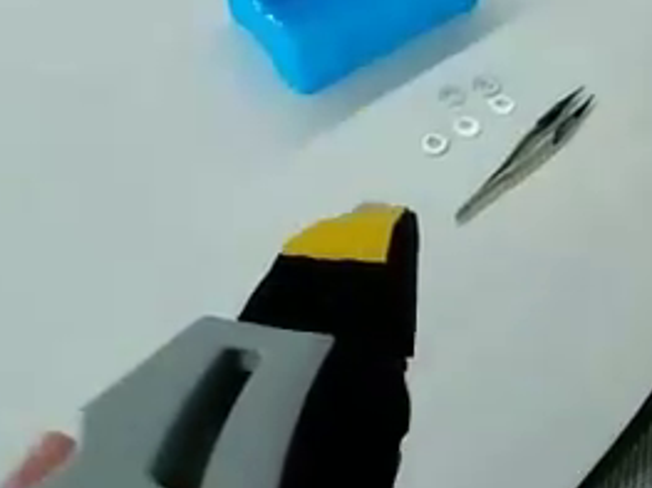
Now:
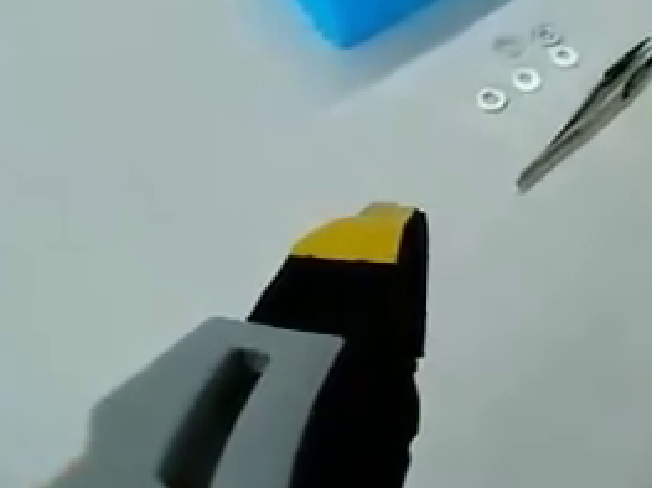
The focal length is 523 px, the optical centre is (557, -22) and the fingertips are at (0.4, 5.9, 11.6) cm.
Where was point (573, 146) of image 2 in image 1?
[507, 186]
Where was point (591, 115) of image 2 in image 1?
[523, 159]
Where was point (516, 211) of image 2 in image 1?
[456, 243]
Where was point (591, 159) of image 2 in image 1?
[523, 199]
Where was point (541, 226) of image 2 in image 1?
[478, 259]
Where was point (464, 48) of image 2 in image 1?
[412, 97]
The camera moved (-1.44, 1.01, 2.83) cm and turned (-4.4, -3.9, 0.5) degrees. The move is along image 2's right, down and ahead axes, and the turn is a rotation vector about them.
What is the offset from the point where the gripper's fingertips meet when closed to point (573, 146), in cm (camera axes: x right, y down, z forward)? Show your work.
In image 1: (507, 186)
Lens distortion: too large to triangulate
Depth ~ 23.1 cm
Right of the camera ~ 0.7 cm
Down from the camera ~ 7.7 cm
Offset = (right, down, depth) - fingertips = (0.7, 7.7, 23.1) - (0.4, 5.9, 11.6) = (0.3, 1.8, 11.5) cm
Between the fingers? no
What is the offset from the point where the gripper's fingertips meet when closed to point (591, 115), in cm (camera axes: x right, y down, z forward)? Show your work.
In image 1: (523, 159)
Lens distortion: small
Without the rotation = (523, 159) rotated by (4.4, 3.9, -0.5) degrees = (560, 115)
Parallax in x = 560 - 591 = -31 px
Pixels from centre = 560 - 557 = 3 px
Depth = (focal length * move right - pixels from centre * move ahead) / parallax = (523 * (-1.44) - 3 * 2.83) / (-31) = (-753.12 - 8.49) / (-31) = -761.61 / (-31) = 24.6 cm
Right of the camera ~ 1.6 cm
Down from the camera ~ 6.6 cm
Offset = (right, down, depth) - fingertips = (1.6, 6.6, 24.6) - (0.4, 5.9, 11.6) = (1.2, 0.7, 13.0) cm
Between the fingers? no
